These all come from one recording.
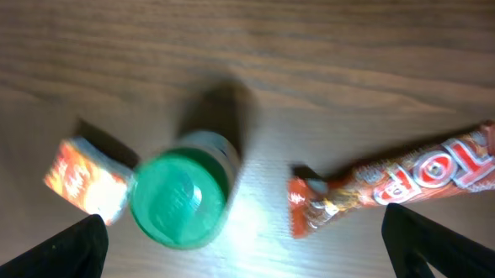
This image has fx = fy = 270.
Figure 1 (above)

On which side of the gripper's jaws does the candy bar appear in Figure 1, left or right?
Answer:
right
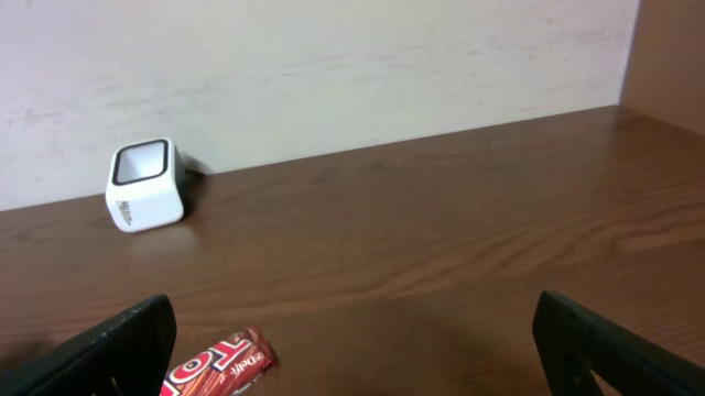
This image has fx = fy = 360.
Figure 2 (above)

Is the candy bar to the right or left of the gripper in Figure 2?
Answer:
left
